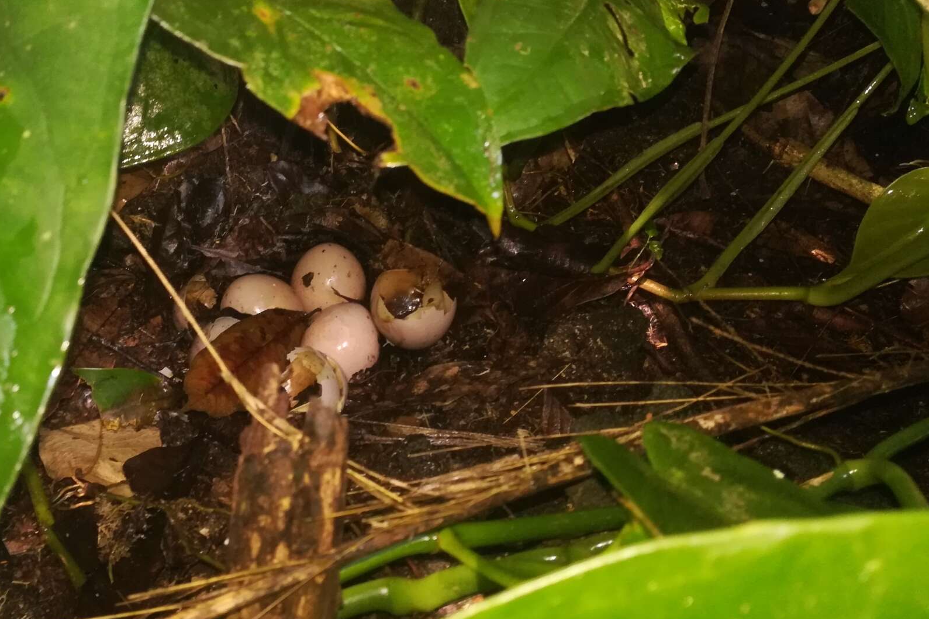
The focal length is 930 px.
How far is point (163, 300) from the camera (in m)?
0.382
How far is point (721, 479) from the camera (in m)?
0.236
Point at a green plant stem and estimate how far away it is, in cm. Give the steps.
Location: (695, 132)
Edge pixels: (546, 219), (875, 42)
Size in the image = √((875 - 546)² + (219 - 42)²) = 374 px
Physical size ≈ 14.9 cm
Distance = focal length × physical size / size in the image = 930 × 14.9 / 374 = 37.1 cm
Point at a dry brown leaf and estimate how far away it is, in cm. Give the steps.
Location: (94, 450)
Edge pixels: (39, 456), (161, 442)
Size in the image = √((161 - 39)² + (456 - 442)²) = 123 px
Physical size ≈ 4.7 cm
Distance = focal length × physical size / size in the image = 930 × 4.7 / 123 = 35.5 cm
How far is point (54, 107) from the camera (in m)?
0.210
